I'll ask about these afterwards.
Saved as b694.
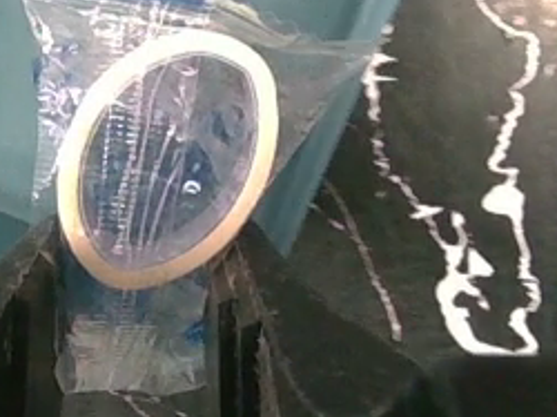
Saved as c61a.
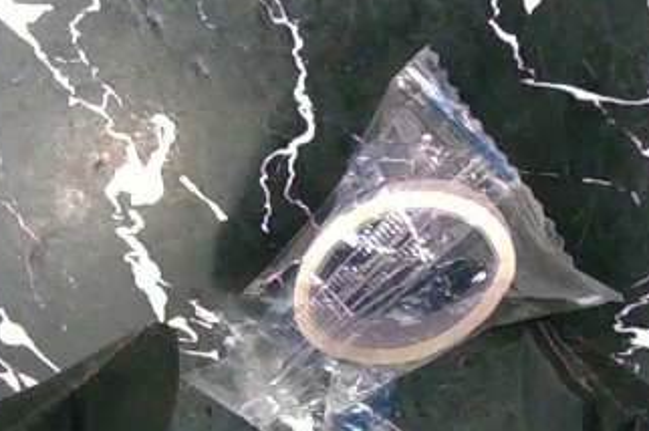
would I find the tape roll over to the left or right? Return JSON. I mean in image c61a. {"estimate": "right"}
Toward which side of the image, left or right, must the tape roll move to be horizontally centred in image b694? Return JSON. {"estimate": "right"}
